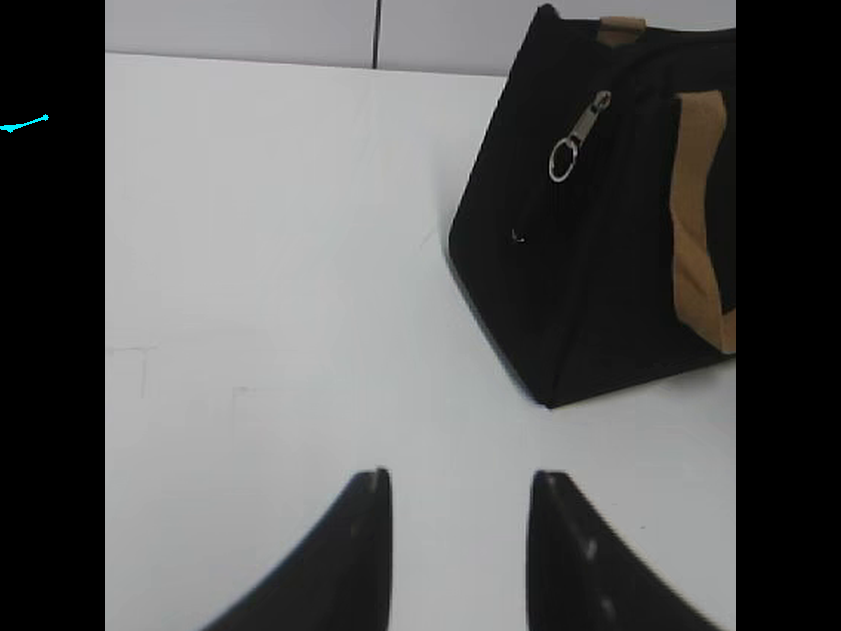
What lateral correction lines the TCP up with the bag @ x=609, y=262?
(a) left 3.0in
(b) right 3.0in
b
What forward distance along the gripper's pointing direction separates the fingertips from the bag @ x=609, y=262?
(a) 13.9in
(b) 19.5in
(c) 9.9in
c
